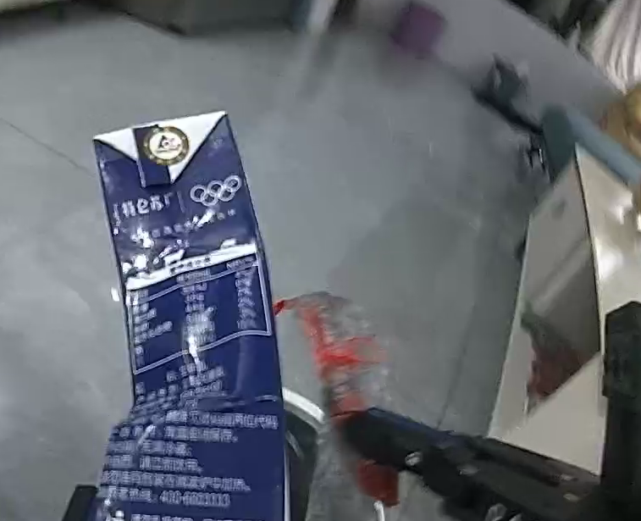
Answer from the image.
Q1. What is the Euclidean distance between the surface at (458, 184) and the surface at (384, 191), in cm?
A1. 48.1

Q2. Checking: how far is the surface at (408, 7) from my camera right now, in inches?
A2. 133.2

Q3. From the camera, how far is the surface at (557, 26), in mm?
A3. 3339

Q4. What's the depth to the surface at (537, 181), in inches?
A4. 98.7

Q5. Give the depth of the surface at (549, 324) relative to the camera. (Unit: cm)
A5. 102.3

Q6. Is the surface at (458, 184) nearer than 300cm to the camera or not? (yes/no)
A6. Yes

